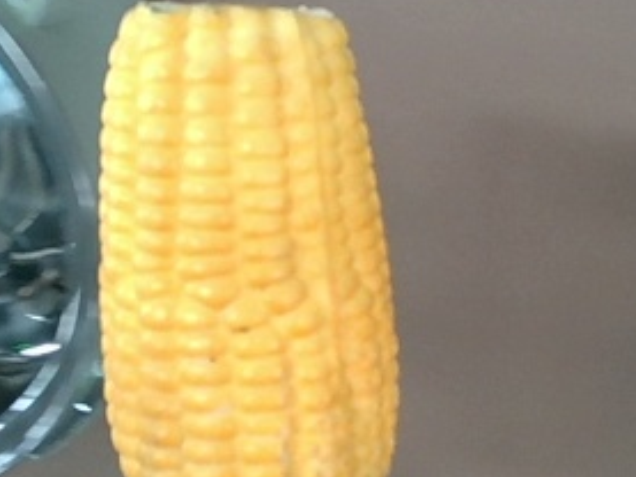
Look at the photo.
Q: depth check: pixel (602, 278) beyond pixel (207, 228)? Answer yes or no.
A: yes
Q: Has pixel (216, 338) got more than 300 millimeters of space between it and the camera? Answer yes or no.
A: no
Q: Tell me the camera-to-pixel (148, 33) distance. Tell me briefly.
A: 129 millimeters.
